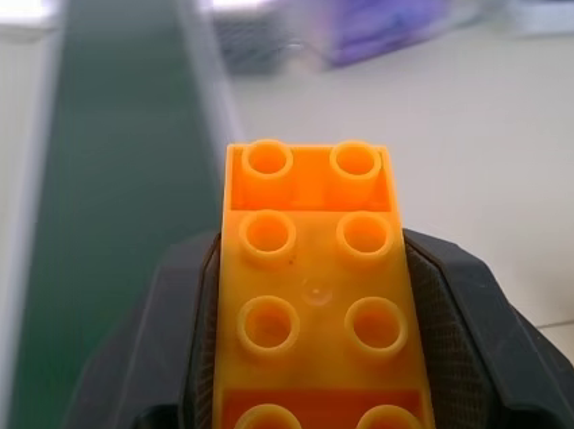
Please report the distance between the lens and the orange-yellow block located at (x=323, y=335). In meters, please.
Looks like 0.08 m.
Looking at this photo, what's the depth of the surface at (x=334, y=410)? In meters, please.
It's about 0.08 m away.
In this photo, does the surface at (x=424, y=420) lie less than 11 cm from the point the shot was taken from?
Yes
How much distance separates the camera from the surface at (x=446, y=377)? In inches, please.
About 3 in from the camera.
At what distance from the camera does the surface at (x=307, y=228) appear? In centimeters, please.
I'd estimate 9 cm.
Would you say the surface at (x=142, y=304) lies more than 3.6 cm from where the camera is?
Yes
